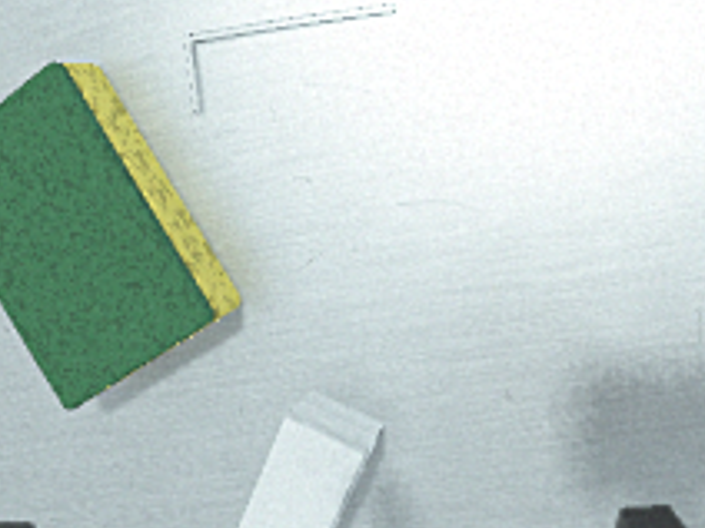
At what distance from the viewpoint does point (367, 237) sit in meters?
0.332

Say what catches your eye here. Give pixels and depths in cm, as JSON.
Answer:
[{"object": "hex key", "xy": [264, 28], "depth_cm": 32.6}, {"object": "block", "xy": [304, 486], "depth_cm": 31.5}, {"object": "sponge", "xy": [81, 230], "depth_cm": 31.9}]

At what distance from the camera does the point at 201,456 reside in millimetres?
357

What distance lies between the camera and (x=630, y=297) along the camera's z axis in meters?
0.316

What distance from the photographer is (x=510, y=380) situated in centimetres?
32.8

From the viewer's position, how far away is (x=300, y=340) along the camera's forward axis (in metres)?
0.342

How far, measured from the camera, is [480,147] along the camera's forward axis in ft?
1.049

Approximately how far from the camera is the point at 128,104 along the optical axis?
34.3 cm
